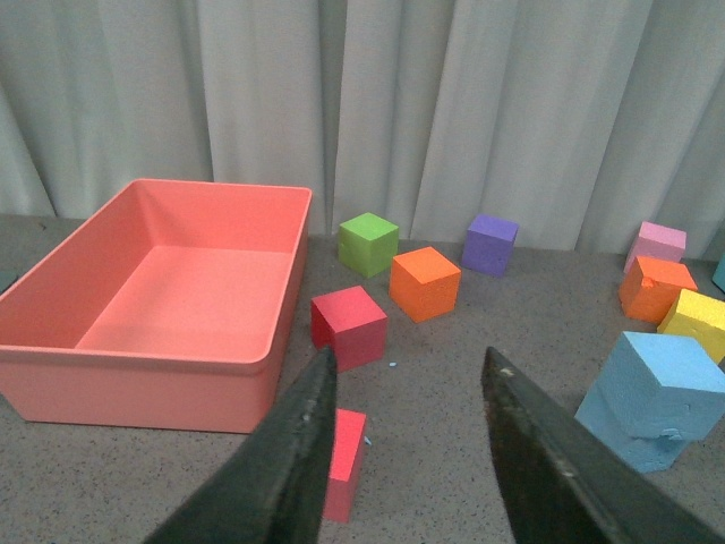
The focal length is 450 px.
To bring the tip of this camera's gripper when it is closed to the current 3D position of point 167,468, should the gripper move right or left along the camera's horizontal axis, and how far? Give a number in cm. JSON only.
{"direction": "left", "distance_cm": 17.3}

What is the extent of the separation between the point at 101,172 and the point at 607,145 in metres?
0.77

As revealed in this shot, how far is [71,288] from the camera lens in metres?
0.48

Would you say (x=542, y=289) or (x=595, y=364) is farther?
(x=542, y=289)

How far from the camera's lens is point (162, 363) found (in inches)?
13.47

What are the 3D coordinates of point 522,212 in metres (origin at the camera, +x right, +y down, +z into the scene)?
(0.248, -0.102, 0.695)

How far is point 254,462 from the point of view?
65 millimetres

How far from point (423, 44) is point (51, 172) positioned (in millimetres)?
598

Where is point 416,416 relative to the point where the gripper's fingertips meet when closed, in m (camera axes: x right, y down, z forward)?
(0.042, 0.113, 0.331)

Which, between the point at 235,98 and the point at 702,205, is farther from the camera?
the point at 702,205

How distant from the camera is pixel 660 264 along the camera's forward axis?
578mm

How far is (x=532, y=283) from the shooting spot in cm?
64.3

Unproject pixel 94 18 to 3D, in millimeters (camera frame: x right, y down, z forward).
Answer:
(-352, -343, 591)

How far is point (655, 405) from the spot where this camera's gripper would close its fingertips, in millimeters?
323

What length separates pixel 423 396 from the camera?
0.46m

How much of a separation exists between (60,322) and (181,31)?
0.40m

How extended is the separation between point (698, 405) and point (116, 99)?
76.8cm

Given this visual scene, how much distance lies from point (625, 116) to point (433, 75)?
0.28m

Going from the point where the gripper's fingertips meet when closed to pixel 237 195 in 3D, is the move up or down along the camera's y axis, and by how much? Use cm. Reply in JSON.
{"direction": "up", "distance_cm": 13.3}

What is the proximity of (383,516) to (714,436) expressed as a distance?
33.5 centimetres

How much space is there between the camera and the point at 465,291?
617mm

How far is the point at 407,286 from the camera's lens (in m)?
0.55

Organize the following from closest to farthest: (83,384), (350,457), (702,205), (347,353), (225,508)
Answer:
(225,508) → (350,457) → (83,384) → (347,353) → (702,205)

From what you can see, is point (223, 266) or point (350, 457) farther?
point (223, 266)

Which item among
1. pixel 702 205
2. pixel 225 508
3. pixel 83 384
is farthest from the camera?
pixel 702 205

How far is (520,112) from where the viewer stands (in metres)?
0.62

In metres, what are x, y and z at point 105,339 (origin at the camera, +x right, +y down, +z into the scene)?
(-0.284, 0.067, 0.499)
